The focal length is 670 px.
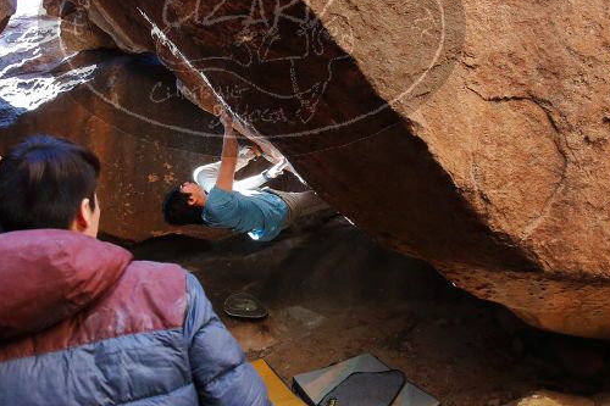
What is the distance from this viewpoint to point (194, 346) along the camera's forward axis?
0.96 metres

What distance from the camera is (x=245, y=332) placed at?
10.6ft

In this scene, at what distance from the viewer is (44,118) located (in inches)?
141

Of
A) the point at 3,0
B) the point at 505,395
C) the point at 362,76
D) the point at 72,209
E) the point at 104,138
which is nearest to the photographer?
the point at 72,209

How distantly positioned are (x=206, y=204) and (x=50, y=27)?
8.26 ft

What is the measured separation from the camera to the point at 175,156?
3.80 metres

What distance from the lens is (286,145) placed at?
2.07 m

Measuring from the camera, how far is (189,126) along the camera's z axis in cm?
385

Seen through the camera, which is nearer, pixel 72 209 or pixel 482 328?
pixel 72 209

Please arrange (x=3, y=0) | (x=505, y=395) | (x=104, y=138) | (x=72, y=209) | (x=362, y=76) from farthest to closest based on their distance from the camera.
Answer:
(x=104, y=138) > (x=505, y=395) > (x=3, y=0) > (x=362, y=76) > (x=72, y=209)

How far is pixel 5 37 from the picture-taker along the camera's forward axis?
4.15 metres

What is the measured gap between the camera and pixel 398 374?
8.50 feet

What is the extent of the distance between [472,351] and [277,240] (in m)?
1.53

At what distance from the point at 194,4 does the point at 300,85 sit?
375 millimetres

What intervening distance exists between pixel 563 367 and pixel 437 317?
0.58 meters

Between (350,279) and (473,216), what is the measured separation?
182 centimetres

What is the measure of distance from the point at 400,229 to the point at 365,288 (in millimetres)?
1369

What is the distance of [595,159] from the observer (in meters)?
1.77

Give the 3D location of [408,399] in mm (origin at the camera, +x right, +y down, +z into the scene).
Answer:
(364, 699, 2478)

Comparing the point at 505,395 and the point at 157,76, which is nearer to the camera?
the point at 505,395

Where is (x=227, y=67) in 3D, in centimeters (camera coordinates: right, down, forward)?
(-23, -40, 192)

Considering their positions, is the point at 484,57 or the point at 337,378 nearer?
the point at 484,57

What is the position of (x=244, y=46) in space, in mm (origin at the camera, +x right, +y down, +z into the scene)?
(-163, -420, 1761)
